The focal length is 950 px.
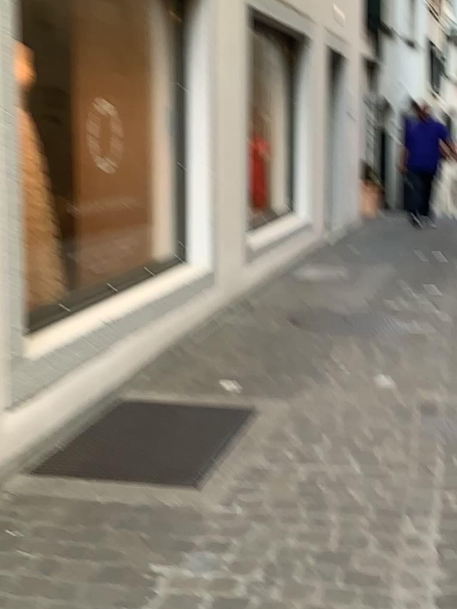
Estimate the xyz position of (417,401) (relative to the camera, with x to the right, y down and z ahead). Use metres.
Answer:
(0.83, 0.43, 4.17)

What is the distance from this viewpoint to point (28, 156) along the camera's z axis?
3335mm

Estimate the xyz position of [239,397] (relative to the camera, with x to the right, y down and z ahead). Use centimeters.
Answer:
(5, 41, 429)

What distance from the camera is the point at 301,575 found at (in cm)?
272

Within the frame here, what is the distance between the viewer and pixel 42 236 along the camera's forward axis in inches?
137

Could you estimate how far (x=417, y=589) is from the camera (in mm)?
2619

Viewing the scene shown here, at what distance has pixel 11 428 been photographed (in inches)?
133

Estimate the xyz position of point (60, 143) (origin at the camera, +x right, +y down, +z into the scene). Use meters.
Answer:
(-0.62, -0.60, 3.54)

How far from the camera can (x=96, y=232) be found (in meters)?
3.95

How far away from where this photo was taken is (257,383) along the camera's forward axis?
4.46 m

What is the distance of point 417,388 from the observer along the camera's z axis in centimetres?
432

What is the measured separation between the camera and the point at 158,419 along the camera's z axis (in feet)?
13.3
